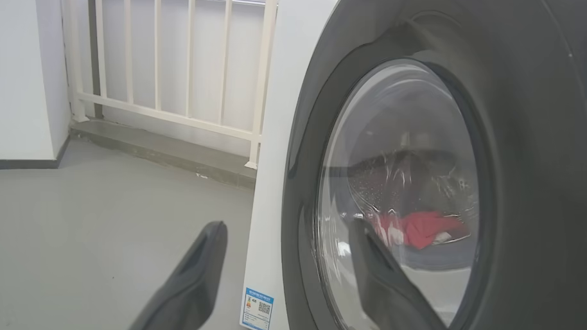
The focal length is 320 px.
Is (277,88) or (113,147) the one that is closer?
(277,88)

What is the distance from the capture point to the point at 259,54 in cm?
118.3

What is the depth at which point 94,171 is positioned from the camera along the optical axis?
4.469 ft

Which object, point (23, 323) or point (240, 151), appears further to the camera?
point (240, 151)

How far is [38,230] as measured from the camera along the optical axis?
947 millimetres

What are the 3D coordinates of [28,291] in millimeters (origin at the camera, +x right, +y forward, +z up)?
(-658, 723, -313)

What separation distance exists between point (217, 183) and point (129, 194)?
0.367 meters

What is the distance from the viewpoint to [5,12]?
3.458ft

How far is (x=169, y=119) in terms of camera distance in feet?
4.549

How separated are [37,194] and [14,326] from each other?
2.228 ft

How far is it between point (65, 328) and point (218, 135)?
0.983m

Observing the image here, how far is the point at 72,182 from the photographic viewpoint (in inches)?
49.52

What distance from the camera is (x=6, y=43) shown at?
3.571 feet

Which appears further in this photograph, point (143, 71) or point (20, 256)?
point (143, 71)

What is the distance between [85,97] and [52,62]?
0.216 m

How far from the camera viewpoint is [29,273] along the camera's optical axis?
77.6 cm

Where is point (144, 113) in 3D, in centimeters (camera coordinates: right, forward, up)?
(-66.9, 139.5, 23.3)

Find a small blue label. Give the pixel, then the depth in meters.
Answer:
[258,309], 0.661 meters
